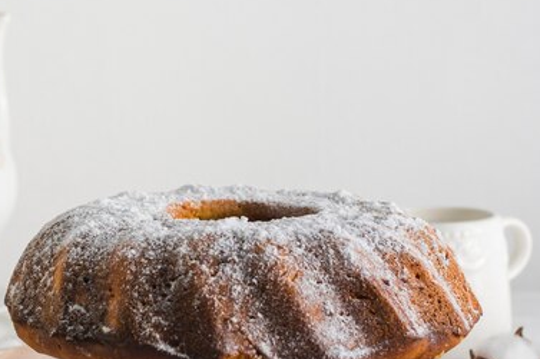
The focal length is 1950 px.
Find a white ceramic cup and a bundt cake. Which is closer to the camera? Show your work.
White ceramic cup: pixel (481, 271), depth ≈ 119.5 cm
Bundt cake: pixel (242, 289), depth ≈ 92.4 cm
Depths: 92.4 < 119.5
Closer: bundt cake
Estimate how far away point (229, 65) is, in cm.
163.4
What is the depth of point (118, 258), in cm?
94.3
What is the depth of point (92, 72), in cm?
161.2
